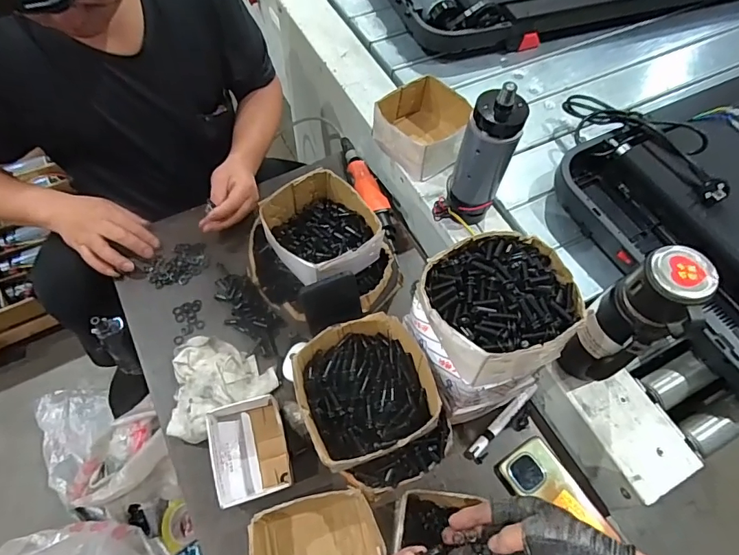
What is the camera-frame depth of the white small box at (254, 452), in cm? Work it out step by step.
Edges: (238, 401), (257, 498)
Physical span parallel to the image plane ≈ 13.0 cm
Span in the image = sqrt((257 - 238)^2 + (498 - 401)^2) = 99 px
Focal length ≈ 460 px
Depth = focal length * physical span / span in the image = 460 * 13.0 / 99 = 60.4 cm
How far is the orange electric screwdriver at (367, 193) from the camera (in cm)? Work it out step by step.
Edges: (341, 145), (395, 230)
Physical span parallel to the image plane ≈ 18.0 cm
Span in the image = sqrt((395 - 341)^2 + (230 - 145)^2) = 101 px
Depth = focal length * physical span / span in the image = 460 * 18.0 / 101 = 82.0 cm
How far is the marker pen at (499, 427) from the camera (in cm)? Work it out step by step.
Edges: (535, 383), (474, 462)
Physical span parallel to the image plane ≈ 14.1 cm
Span in the image = sqrt((535 - 474)^2 + (462 - 383)^2) = 100 px
Depth = focal length * physical span / span in the image = 460 * 14.1 / 100 = 64.9 cm
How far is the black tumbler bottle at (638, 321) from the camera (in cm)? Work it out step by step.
Edges: (566, 373), (705, 256)
Physical span parallel to the image plane ≈ 21.6 cm
Span in the image = sqrt((705 - 566)^2 + (373 - 256)^2) = 182 px
Depth = focal length * physical span / span in the image = 460 * 21.6 / 182 = 54.6 cm
